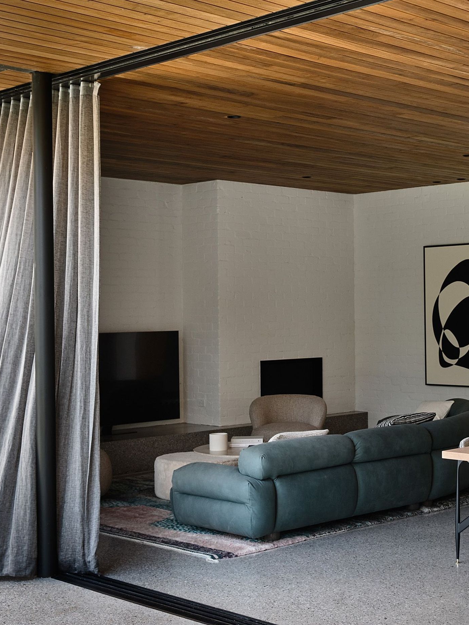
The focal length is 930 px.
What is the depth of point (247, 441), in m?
7.727
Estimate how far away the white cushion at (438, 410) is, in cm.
821.1
